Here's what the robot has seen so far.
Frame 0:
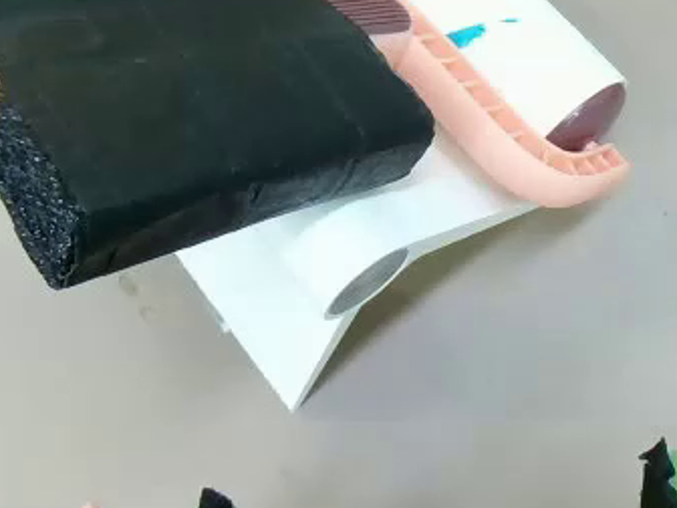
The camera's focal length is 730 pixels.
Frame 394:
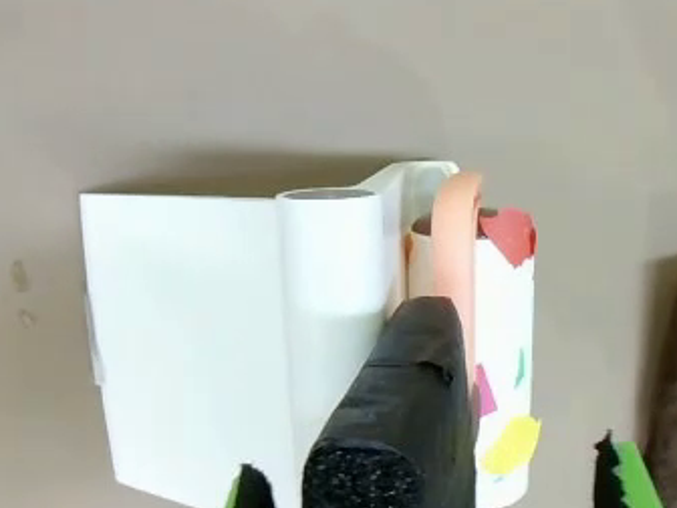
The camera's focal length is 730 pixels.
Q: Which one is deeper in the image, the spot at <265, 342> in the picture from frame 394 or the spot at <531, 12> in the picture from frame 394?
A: the spot at <531, 12> in the picture from frame 394
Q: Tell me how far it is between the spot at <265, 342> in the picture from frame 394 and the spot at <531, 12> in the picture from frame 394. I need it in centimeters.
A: 18.5 cm
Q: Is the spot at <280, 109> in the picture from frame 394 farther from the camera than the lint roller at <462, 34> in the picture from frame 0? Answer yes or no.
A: yes
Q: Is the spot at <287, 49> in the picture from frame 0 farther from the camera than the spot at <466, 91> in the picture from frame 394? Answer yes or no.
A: no
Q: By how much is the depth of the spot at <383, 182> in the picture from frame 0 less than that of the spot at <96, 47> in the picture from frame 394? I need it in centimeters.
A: 6.7 cm
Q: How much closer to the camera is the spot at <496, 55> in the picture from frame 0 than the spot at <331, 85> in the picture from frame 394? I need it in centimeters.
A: 7.4 cm
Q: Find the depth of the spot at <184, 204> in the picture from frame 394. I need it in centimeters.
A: 20.6 cm
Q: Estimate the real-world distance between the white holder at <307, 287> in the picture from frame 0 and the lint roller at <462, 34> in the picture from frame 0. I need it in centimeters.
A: 8.2 cm
